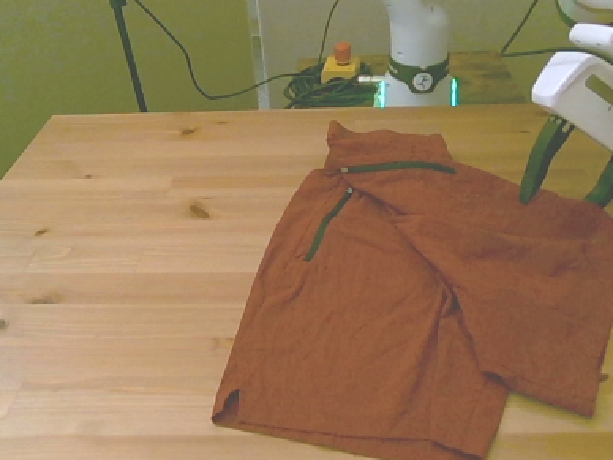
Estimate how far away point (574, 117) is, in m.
0.652
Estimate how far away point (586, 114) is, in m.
0.655
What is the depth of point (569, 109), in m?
0.646
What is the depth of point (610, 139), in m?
0.675
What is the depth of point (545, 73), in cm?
65.5
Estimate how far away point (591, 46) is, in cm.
64.3
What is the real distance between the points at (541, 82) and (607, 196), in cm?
16.5
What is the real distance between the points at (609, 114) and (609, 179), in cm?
8.3
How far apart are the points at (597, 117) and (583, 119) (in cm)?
1.8
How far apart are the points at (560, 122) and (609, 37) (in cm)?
9.8
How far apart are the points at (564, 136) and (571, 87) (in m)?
0.056
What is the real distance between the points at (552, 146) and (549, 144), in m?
0.004
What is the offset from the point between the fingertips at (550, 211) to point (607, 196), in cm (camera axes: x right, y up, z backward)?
6.7, 1.6, -0.5
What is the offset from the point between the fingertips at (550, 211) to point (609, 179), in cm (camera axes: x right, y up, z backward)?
6.7, 3.6, -0.1
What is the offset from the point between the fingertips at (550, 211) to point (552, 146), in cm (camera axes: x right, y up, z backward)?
-1.3, 7.3, 3.9
